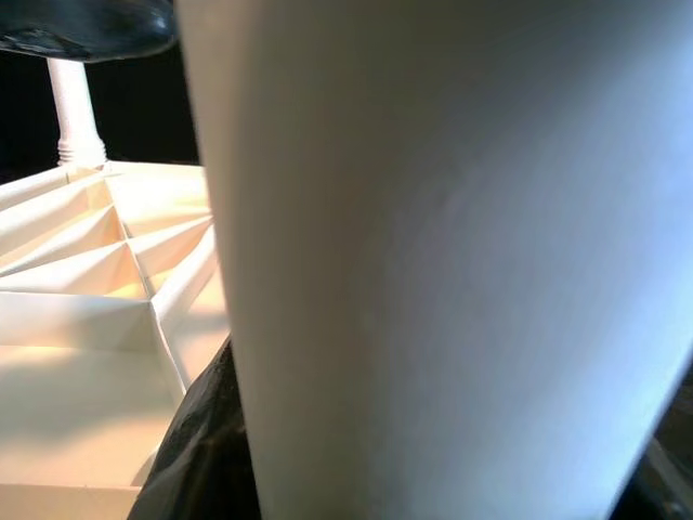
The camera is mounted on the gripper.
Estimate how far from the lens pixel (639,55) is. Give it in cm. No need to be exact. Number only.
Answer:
5
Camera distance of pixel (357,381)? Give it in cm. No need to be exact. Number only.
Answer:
6
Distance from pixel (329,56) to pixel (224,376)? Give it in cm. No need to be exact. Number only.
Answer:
5
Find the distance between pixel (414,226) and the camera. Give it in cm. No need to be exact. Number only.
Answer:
5
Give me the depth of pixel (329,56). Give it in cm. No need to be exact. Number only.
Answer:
5
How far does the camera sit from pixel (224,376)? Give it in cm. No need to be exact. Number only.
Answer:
7
